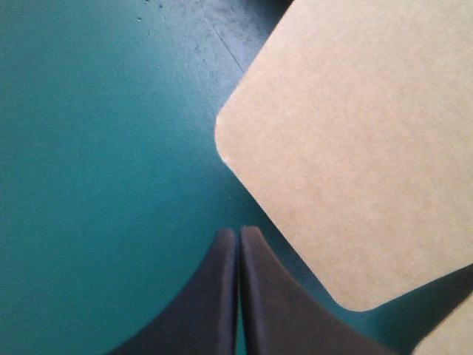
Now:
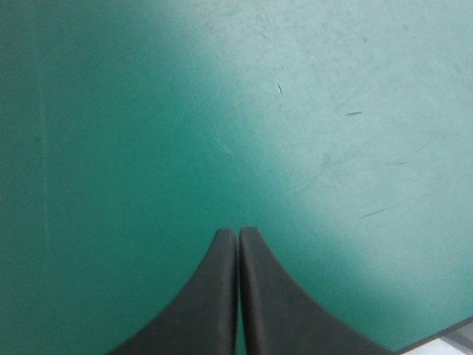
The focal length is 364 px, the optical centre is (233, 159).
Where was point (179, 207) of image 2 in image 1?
[128, 324]
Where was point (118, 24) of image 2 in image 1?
[43, 107]
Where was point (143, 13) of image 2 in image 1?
[73, 97]
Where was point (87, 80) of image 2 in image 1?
[10, 173]
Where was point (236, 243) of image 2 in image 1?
on the gripper
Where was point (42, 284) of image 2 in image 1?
out of view
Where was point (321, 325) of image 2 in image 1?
on the gripper
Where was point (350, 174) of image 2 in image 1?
hidden
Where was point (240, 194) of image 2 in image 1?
hidden
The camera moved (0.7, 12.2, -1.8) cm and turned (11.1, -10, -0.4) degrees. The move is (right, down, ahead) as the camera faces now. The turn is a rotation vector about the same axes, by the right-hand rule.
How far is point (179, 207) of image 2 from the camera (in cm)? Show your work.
In image 1: (128, 324)
Lens distortion: small
Corrected for the turn = (128, 324) rotated by (-11.1, 10, 0.4) degrees = (185, 410)
Parallax in y = 410 − 207 = 203 px
Pixels from centre = 410 − 159 = 251 px
Depth = (focal length × move down − pixels from centre × move ahead) ÷ parallax = (364 × 12.2 − 251 × (-1.8)) ÷ 203 = (4440.8 − (-451.8)) ÷ 203 = 4892.6 ÷ 203 = 24.1 cm
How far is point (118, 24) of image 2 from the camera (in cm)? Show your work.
In image 1: (43, 107)
Lens distortion: small
Corrected for the turn = (43, 107) rotated by (-11.1, 10, 0.4) degrees = (119, 178)
Parallax in y = 178 − 24 = 154 px
Pixels from centre = 178 − 159 = 19 px
Depth = (focal length × move down − pixels from centre × move ahead) ÷ parallax = (364 × 12.2 − 19 × (-1.8)) ÷ 154 = (4440.8 − (-34.2)) ÷ 154 = 4475 ÷ 154 = 29.1 cm
